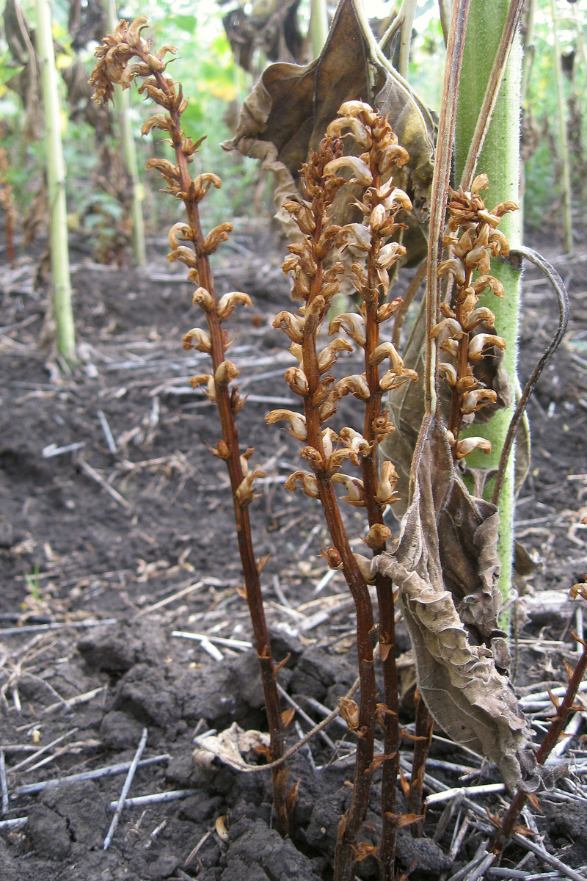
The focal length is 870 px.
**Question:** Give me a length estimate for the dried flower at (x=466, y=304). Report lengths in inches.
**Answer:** About 4.6 in.

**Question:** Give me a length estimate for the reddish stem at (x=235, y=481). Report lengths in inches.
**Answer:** About 14.5 in.

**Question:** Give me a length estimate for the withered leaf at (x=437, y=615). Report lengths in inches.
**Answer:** About 6.0 in.

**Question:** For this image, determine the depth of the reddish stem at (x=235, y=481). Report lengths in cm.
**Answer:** 40.3 cm.

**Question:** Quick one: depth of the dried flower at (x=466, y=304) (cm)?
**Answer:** Estimated at 35.3 cm.

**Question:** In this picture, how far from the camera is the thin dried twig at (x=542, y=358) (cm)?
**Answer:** That's 38.4 cm.

